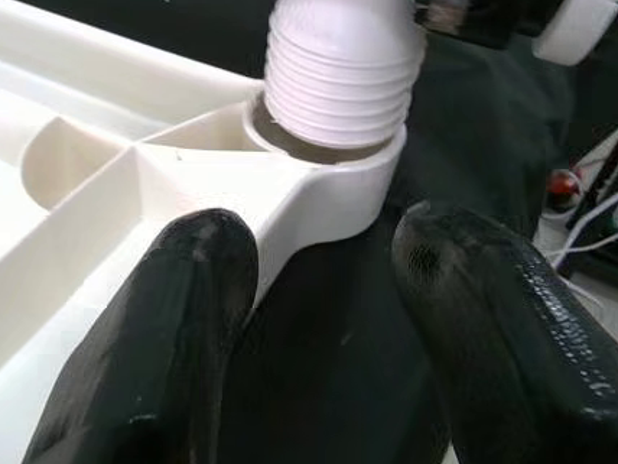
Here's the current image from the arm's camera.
Tell me the depth offset from point 536,344 to point 545,18.
a: 6.1 centimeters
b: 9.5 centimeters
a
Calculate the distance from point 536,344 to point 45,239.
a: 11.9 centimeters
b: 18.1 centimeters
a
From the camera, how far is point 413,236?
a: 9.5 centimeters
b: 18.1 centimeters
a
For point 65,68 and point 152,308, how much farther from the camera is the first?
a: 14.2 centimeters
b: 8.7 centimeters
c: 23.4 centimeters
d: 38.4 centimeters
a
